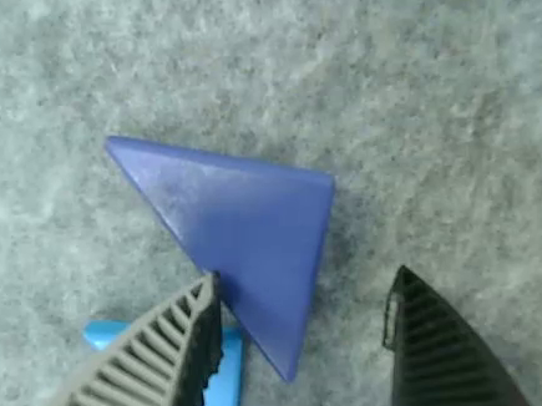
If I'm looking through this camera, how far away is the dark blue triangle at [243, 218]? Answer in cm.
10.5 cm
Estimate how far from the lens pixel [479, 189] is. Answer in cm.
11.5 cm
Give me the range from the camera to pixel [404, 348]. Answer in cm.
9.4 cm
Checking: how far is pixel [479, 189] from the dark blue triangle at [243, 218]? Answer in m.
0.049 m
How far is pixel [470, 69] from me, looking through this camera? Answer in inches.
4.4 in
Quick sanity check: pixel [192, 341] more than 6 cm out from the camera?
Yes
